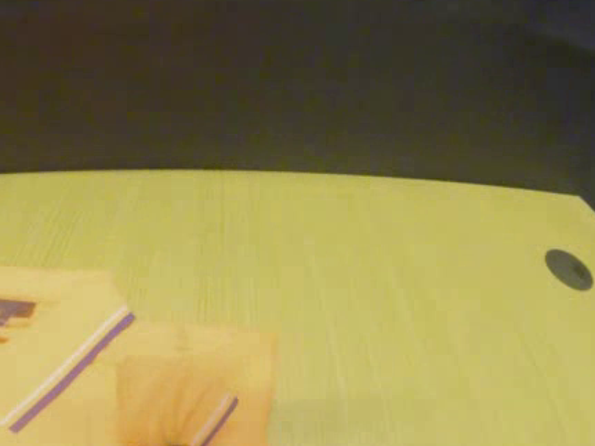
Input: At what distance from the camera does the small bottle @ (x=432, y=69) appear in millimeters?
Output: Not in the image.
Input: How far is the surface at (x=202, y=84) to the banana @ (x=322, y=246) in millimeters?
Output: No banana in this image.
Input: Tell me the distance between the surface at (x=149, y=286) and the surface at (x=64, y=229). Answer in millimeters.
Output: 96 mm.
